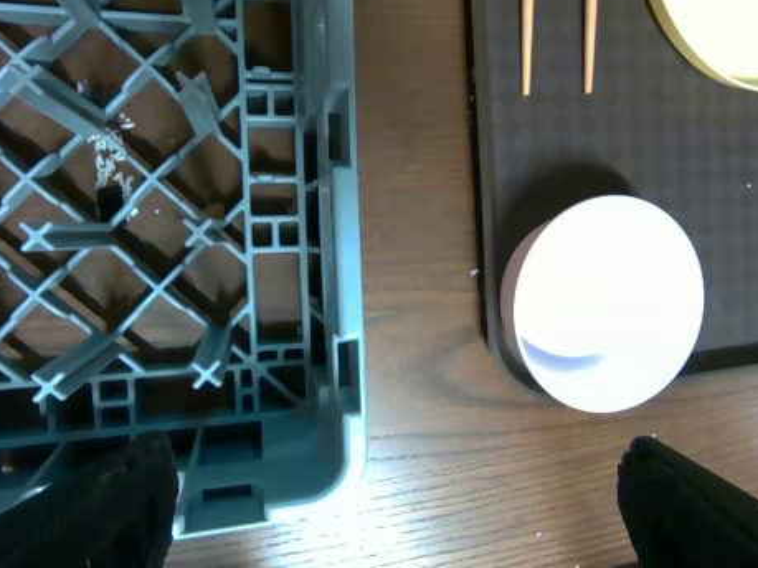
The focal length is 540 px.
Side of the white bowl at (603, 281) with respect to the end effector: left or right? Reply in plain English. Right, as far as I can tell.
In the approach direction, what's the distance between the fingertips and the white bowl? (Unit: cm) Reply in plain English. Around 22.8 cm to go.
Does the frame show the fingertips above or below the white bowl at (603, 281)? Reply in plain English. In the frame, the fingertips are below the white bowl at (603, 281).
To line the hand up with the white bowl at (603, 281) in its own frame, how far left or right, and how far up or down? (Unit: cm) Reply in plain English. Move the gripper 12.7 cm right and 8.1 cm down.
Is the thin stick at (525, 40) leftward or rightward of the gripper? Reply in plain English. Right, as far as I can tell.
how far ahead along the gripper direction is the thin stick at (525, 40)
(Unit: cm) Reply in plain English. That'd be 27.4 cm.
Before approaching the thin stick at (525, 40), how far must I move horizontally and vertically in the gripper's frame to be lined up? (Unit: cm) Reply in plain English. Aligning the claw with the thin stick at (525, 40) in the gripper frame takes 7.4 cm right and 5.6 cm up.
